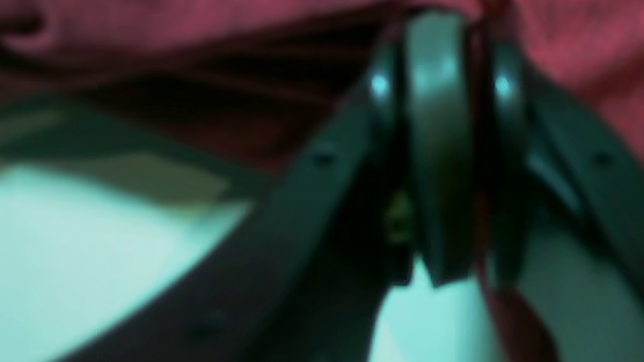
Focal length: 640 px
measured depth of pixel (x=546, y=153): 8.3 cm
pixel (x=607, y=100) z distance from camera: 14.7 cm
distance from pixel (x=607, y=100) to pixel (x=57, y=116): 13.0 cm
